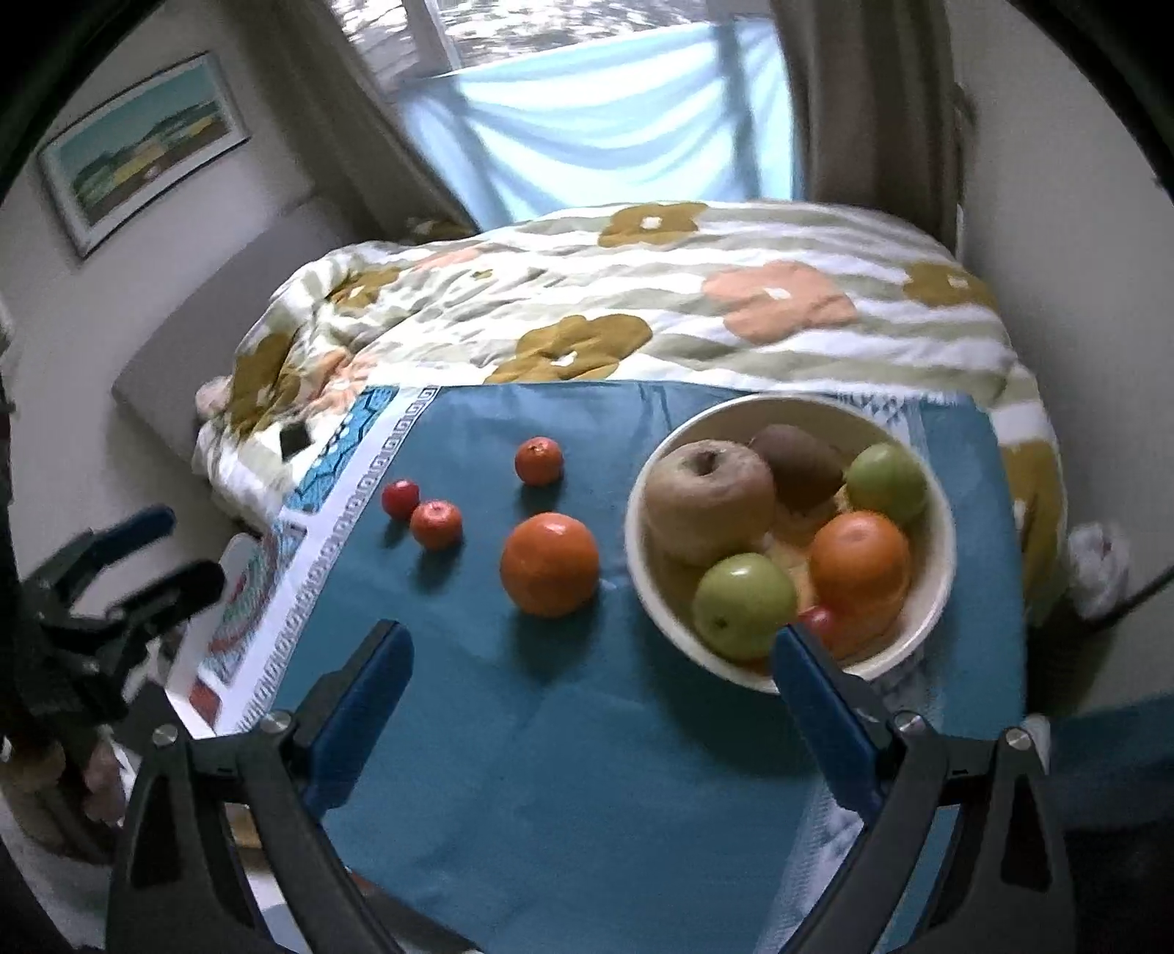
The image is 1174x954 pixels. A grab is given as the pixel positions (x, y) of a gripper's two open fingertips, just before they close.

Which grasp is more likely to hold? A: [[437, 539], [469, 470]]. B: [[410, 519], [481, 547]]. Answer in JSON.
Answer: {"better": "B", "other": "finger_hits_object"}

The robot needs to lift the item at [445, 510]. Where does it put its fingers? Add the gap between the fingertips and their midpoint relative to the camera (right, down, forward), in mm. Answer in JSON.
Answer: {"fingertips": [[415, 558], [472, 505]], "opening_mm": 60, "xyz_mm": [-109, 24, 326]}

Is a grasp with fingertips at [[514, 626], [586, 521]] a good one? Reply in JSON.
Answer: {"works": true}

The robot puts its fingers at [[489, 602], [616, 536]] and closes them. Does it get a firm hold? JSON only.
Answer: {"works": true}

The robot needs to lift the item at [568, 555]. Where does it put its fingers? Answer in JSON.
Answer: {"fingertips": [[499, 611], [611, 537]]}

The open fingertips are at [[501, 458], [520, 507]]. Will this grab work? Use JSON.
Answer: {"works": false, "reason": "slips"}

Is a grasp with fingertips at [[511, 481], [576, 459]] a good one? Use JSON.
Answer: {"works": true}

